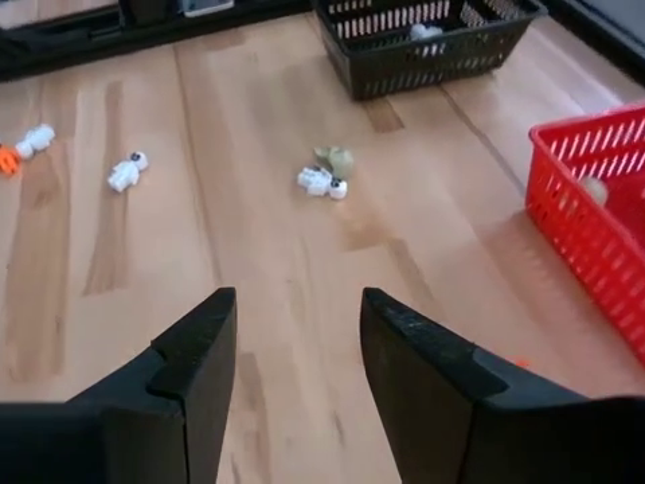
To touch the black basket located at (x=426, y=41), the robot must shift its gripper 10.8 centimeters to the right, 8.1 centimeters up and 25.6 centimeters forward.
From where the picture was taken, the red basket located at (x=629, y=242) is about 19.9 centimeters away.
To center on the red basket located at (x=629, y=242), the arm must translate right.
